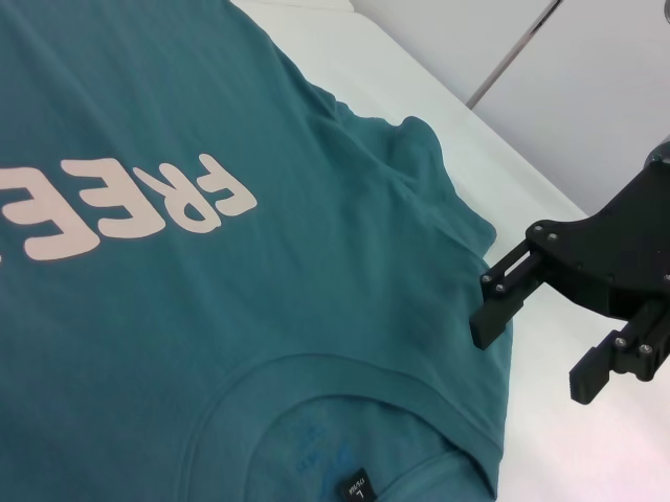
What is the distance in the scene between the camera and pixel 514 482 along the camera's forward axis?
1.140 ft

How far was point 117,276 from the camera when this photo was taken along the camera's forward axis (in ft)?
0.951

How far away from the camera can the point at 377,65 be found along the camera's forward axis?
731 mm

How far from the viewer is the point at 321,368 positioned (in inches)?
12.61

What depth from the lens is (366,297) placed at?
1.265 feet

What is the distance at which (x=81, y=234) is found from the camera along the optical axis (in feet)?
0.968

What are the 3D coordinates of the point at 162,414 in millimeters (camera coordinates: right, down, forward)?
(-65, 63, 253)

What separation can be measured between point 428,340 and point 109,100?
0.778 ft

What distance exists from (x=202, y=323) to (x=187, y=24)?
308 mm

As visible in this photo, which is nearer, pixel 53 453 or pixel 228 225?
pixel 53 453

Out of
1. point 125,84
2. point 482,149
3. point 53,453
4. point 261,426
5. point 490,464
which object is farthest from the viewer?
point 482,149

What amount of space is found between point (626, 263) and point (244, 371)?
0.588 feet

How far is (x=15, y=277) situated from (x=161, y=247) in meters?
0.075

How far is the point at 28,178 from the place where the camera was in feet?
0.988

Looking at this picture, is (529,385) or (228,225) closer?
(228,225)

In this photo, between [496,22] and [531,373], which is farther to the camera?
[496,22]

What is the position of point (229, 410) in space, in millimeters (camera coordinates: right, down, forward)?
(-42, 66, 272)

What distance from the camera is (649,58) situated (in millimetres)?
721

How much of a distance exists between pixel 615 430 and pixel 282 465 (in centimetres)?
28.7

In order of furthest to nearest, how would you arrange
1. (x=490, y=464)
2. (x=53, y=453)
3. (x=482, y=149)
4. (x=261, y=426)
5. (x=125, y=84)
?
(x=482, y=149), (x=125, y=84), (x=490, y=464), (x=261, y=426), (x=53, y=453)

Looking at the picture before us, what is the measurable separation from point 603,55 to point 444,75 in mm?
192

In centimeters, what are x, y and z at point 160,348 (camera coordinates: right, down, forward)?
(-7.2, 4.0, 27.4)

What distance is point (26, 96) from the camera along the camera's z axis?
0.339 metres
